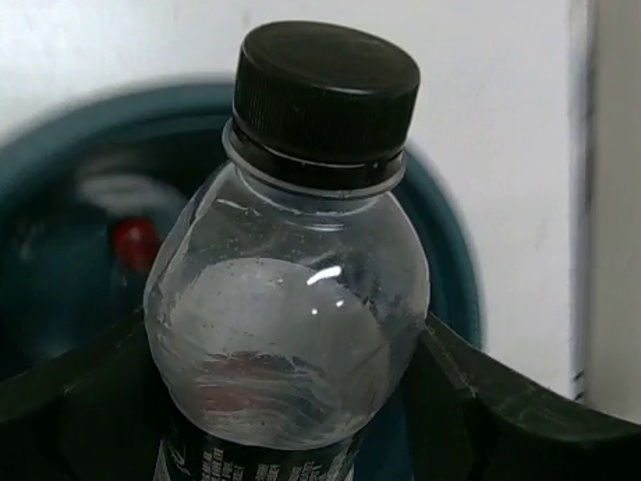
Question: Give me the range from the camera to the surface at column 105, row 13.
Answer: The surface at column 105, row 13 sits about 37.0cm away.

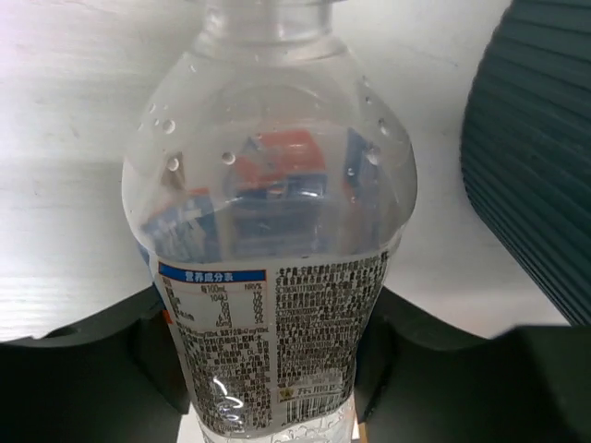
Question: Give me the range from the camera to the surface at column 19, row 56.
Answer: The surface at column 19, row 56 sits about 9.8cm away.

